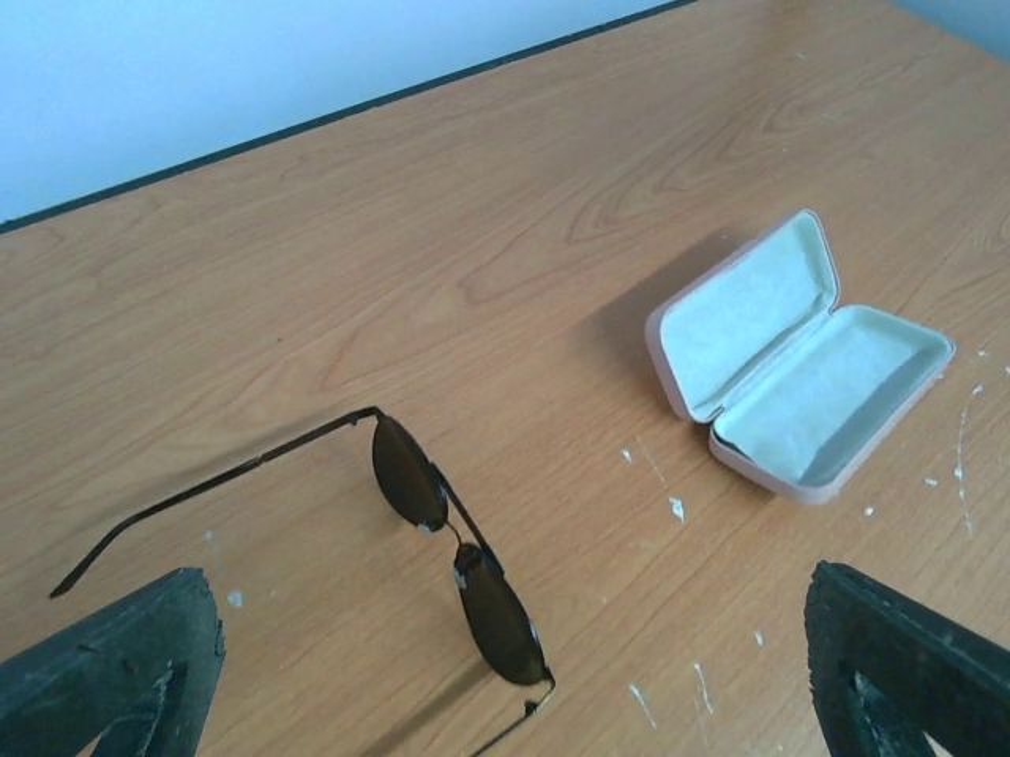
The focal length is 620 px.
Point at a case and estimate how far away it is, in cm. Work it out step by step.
Pixel: (800, 382)
Edge pixels: (703, 278), (879, 441)
Size in pixels = √((879 - 703)² + (441 - 278)²) = 240 px
Physical size ≈ 12.5 cm
Depth = focal length · physical size / size in pixels = 620 · 12.5 / 240 = 32.3 cm
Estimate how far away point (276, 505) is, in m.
0.303
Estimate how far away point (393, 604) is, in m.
0.282
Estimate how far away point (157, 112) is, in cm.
42.6
